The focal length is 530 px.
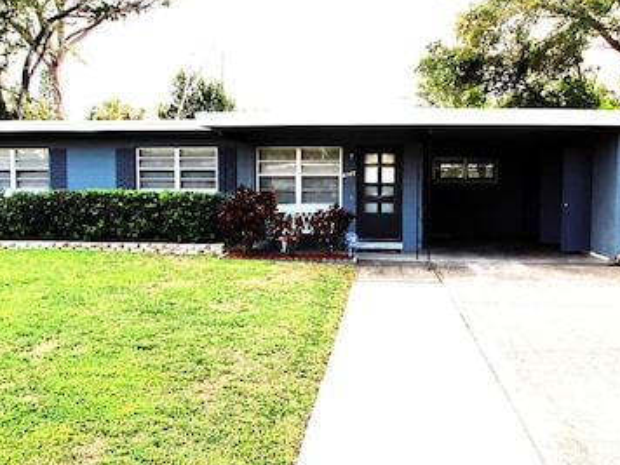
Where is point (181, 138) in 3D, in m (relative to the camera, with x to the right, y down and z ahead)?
(-2.59, -1.92, 10.69)

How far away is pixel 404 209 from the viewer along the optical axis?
10.4m

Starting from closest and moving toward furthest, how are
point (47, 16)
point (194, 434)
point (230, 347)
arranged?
1. point (194, 434)
2. point (230, 347)
3. point (47, 16)

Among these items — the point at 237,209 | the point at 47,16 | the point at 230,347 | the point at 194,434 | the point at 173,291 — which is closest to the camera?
the point at 194,434

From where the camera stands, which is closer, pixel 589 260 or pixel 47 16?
pixel 589 260

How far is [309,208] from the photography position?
416 inches

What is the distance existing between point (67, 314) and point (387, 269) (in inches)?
194

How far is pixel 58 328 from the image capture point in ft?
15.8

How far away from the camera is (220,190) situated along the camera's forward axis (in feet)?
34.9

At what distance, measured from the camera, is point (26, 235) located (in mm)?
10372

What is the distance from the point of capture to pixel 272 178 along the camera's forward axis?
10.8m

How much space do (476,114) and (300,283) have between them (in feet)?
12.9

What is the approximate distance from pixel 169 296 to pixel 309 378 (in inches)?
110

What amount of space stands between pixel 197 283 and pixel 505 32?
14.1 meters

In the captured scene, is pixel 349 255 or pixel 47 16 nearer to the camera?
pixel 349 255

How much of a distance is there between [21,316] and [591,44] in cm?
1804

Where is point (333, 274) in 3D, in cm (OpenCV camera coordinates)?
(35, 61, 789)

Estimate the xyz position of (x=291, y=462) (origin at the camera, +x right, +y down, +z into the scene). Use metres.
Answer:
(-0.09, 1.15, 2.70)

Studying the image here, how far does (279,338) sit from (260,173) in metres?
6.56

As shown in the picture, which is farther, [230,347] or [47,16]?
[47,16]

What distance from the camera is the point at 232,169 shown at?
1058cm

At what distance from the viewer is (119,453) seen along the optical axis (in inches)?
108

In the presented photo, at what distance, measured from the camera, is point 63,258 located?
8620 millimetres
